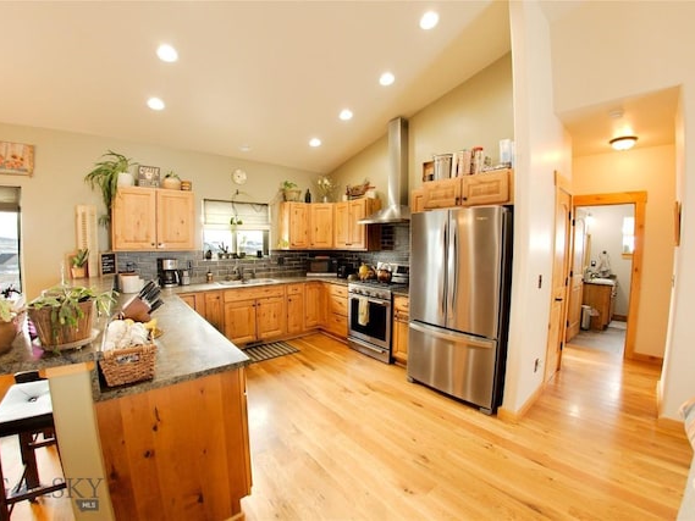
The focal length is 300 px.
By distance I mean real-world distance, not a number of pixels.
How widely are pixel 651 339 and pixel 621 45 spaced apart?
11.5 ft

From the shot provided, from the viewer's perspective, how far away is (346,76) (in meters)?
3.11

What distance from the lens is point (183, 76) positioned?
2.83 m

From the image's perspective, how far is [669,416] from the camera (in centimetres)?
243

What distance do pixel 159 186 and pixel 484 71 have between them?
4.23 m

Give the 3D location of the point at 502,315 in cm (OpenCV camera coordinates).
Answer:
(136, 48, 259)

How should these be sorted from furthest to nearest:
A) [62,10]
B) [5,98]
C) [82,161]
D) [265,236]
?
1. [265,236]
2. [82,161]
3. [5,98]
4. [62,10]

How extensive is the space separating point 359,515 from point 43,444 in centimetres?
183

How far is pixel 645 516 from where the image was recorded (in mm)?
1675

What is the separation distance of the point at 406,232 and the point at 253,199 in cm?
250

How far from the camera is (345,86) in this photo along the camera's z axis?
10.7 ft

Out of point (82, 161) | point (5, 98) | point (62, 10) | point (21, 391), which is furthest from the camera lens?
point (82, 161)

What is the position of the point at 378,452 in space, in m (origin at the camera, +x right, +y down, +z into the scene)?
(0.22, 1.41, 2.17)

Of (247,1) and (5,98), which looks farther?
(5,98)

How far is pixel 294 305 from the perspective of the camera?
4577mm

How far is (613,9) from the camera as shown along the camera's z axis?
245cm

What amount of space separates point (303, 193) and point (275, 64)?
2.53 m

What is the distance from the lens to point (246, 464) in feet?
5.33

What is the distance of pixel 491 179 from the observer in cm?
271

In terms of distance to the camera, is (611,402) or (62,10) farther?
(611,402)

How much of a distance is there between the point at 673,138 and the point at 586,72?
1785 millimetres

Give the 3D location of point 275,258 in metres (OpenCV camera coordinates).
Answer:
(-1.24, -0.04, 5.07)

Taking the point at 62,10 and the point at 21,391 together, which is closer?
the point at 21,391
